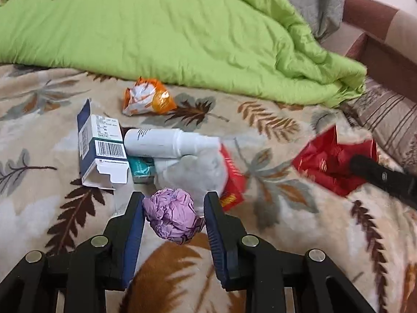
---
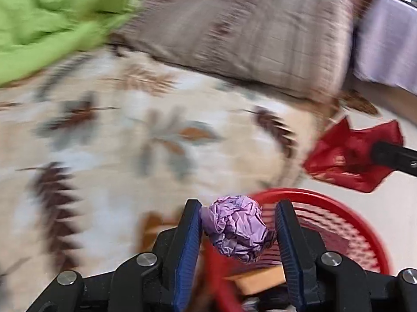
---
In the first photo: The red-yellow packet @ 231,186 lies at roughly 21.0 centimetres from the camera.
